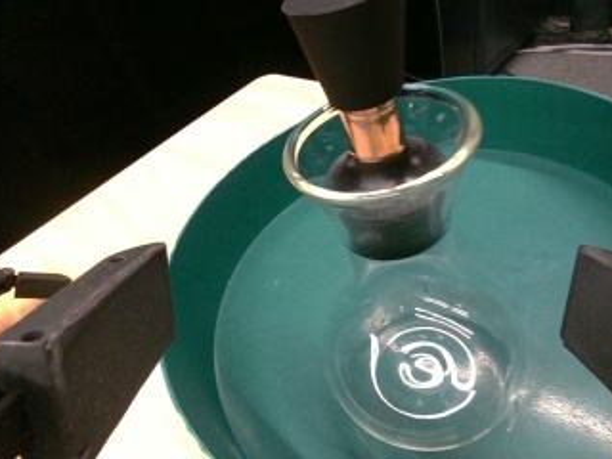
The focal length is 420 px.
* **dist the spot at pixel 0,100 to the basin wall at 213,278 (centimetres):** 91
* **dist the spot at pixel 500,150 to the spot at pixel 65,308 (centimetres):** 31
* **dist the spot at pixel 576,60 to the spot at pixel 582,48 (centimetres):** 8
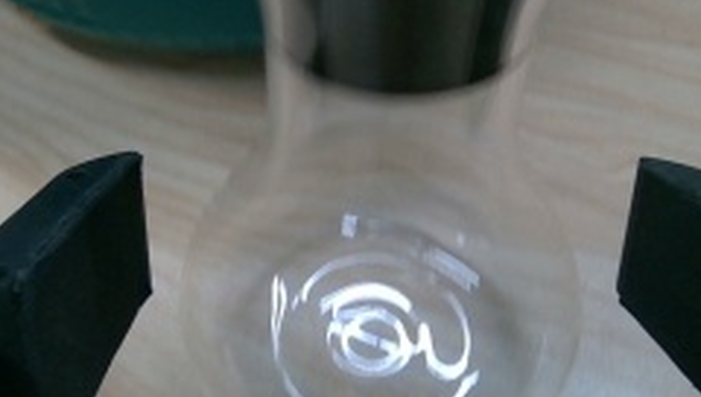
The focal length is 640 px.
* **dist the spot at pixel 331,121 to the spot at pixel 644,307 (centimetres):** 14
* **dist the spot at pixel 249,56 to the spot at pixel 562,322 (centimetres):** 14
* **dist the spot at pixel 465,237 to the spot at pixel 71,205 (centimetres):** 13
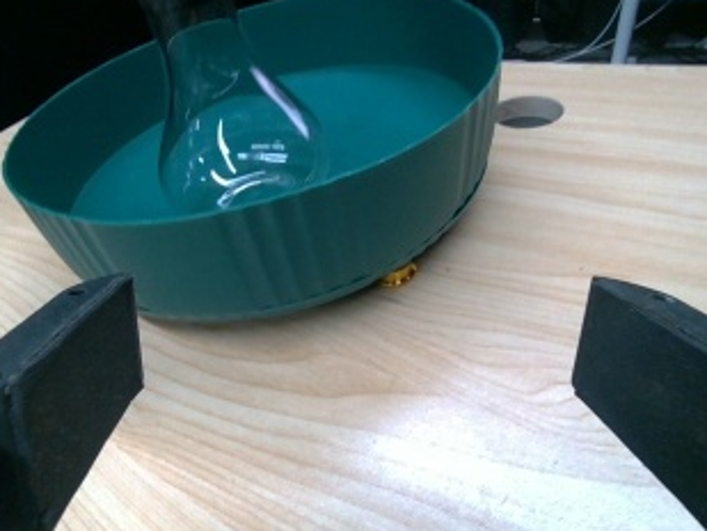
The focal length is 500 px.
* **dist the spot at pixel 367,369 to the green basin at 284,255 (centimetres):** 7
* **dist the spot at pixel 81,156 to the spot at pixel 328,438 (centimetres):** 26
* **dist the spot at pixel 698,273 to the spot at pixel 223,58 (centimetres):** 24
